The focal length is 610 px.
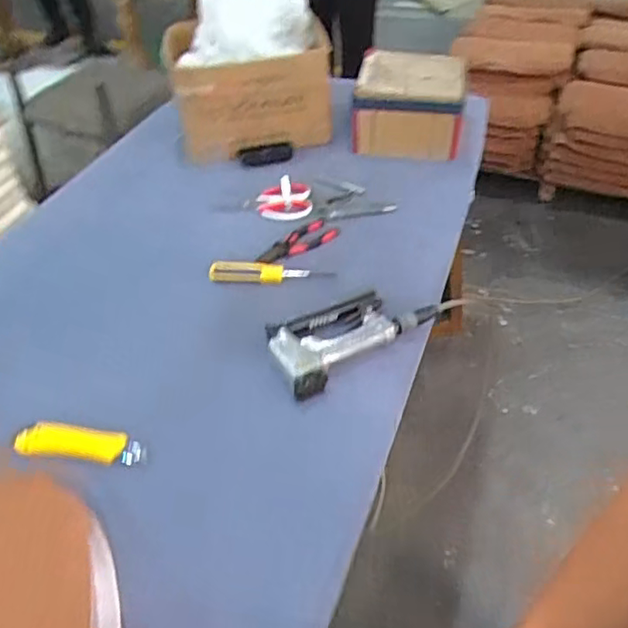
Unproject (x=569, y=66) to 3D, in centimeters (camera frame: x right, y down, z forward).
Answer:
(89.0, -86.0, 212.7)

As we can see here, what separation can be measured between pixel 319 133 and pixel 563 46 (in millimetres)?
1364

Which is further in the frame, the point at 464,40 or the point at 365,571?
the point at 464,40

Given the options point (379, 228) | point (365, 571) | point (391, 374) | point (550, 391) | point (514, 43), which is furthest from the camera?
point (514, 43)

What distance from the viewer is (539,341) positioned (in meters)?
1.850

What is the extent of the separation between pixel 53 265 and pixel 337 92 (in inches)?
25.67

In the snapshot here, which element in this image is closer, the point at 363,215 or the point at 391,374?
the point at 391,374

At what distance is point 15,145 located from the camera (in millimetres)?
2454

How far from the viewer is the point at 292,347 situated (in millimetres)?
817

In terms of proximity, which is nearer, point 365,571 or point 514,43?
point 365,571

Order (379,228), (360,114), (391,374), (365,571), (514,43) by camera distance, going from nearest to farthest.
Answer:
(391,374)
(379,228)
(360,114)
(365,571)
(514,43)

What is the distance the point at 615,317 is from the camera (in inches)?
74.11

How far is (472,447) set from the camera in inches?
64.17

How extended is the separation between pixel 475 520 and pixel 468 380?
409mm

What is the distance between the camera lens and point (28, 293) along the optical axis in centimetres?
115.0

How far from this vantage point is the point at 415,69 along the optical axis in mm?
1222

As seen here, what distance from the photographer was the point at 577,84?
2.087m

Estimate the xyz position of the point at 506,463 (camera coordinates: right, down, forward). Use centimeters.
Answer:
(50.7, 39.4, 160.6)

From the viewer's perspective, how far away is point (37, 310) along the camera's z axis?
1.143m

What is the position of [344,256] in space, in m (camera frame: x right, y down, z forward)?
(0.051, -0.097, 1.028)

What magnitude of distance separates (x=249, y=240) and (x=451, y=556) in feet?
2.967

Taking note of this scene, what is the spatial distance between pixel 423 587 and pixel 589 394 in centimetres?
73.2

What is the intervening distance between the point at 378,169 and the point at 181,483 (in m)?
0.735
